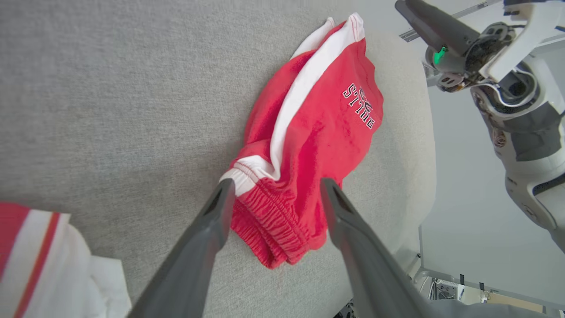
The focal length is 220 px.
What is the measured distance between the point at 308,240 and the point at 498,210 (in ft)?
4.75

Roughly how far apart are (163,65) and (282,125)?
0.345 ft

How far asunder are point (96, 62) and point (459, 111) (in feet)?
4.92

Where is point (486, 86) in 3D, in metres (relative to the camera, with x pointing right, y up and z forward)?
(0.242, 0.082, 0.247)

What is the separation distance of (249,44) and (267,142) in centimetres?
11.4

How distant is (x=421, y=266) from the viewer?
1430 mm

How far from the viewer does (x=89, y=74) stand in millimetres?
136

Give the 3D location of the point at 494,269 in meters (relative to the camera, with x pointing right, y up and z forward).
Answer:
(1.198, -0.647, 1.159)

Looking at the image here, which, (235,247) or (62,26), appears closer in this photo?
(62,26)

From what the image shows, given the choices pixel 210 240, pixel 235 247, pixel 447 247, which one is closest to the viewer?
pixel 210 240

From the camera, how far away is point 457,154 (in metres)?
1.20

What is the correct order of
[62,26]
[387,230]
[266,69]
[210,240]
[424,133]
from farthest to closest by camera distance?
[424,133], [387,230], [266,69], [62,26], [210,240]

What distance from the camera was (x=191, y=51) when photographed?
0.603 ft

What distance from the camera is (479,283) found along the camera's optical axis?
4.000 feet

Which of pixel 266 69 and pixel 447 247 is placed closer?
pixel 266 69

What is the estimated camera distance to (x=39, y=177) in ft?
0.38

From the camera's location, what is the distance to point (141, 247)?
0.15 meters

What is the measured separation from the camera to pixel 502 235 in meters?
1.11

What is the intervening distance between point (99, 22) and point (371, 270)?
0.700 feet

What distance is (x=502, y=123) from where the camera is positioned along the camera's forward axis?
25.8cm

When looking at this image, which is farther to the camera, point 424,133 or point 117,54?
point 424,133

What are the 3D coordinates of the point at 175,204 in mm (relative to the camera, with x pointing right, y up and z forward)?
(-81, -38, 165)

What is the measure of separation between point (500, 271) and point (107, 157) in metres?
1.78
